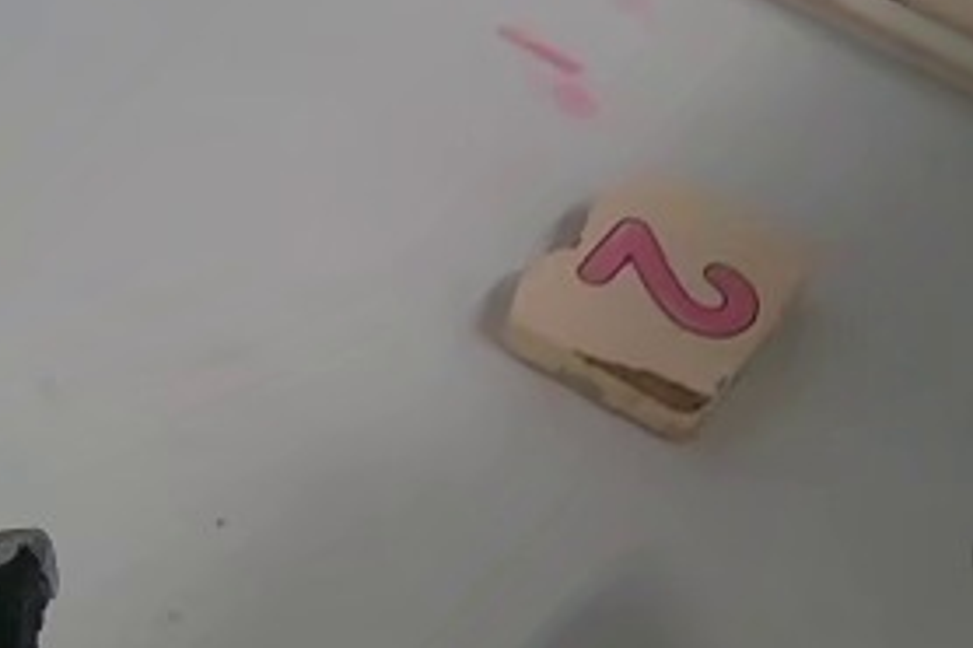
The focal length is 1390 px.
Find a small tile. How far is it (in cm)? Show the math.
Pixel: (645, 313)
Endpoints: (564, 248), (750, 354)
Span in pixels = √((750 - 564)² + (354 - 248)²) = 214 px
Actual span ≈ 2.6 cm
Distance = focal length · actual span / span in pixels = 1390 · 2.6 / 214 = 16.9 cm
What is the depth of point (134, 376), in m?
0.15
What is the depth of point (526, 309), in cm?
16.4
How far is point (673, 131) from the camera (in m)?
0.20
